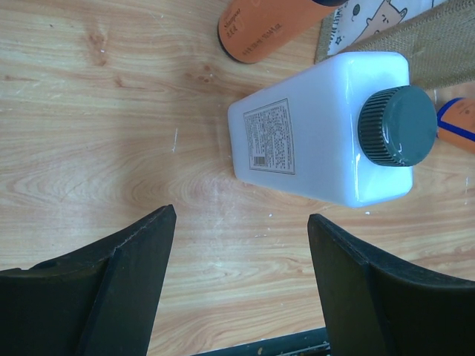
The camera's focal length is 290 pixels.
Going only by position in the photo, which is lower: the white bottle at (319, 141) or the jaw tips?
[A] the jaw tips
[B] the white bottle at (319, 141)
[A] the jaw tips

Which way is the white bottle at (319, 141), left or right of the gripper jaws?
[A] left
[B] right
[B] right

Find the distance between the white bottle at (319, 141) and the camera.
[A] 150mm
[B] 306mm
[A] 150mm

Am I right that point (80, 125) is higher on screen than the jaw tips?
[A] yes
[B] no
[A] yes

